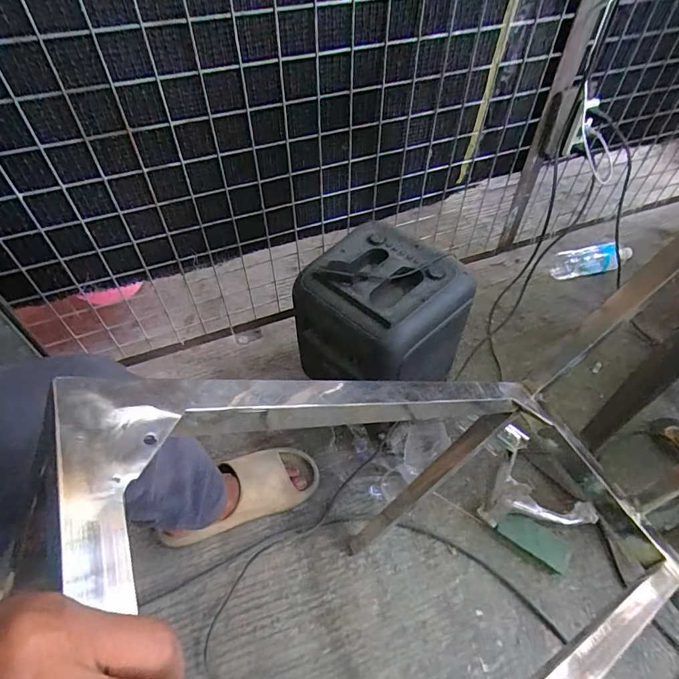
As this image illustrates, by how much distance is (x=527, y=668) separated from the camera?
0.659 meters

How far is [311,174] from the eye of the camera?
77.9 centimetres

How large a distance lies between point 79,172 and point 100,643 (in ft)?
2.198

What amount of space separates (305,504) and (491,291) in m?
0.792

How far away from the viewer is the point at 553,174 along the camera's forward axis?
102.4 centimetres

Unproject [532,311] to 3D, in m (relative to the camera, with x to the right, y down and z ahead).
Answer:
(0.520, -0.075, 1.143)

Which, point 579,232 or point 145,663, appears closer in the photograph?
point 145,663

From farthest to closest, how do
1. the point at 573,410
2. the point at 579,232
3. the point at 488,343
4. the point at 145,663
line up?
the point at 579,232 > the point at 488,343 > the point at 573,410 > the point at 145,663

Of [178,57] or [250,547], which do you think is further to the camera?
[250,547]

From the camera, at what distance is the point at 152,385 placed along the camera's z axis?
24.2 centimetres

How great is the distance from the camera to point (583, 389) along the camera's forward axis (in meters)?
1.030

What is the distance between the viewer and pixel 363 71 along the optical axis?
0.691 meters

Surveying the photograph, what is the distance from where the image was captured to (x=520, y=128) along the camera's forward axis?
0.904 metres

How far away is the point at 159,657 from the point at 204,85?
2.264 feet

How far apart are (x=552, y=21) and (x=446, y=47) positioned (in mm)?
226

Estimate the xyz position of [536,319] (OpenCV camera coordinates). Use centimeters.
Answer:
(52.6, -5.4, 113.0)

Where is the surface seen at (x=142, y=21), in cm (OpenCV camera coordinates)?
(-25.7, -41.6, 55.5)

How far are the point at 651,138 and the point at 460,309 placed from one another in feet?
2.819

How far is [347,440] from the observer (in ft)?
2.978

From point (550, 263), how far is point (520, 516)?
2.586 ft

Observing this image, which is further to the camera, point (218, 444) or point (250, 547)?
point (218, 444)

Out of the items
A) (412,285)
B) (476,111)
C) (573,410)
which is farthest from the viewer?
(573,410)

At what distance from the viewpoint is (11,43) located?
1.664ft
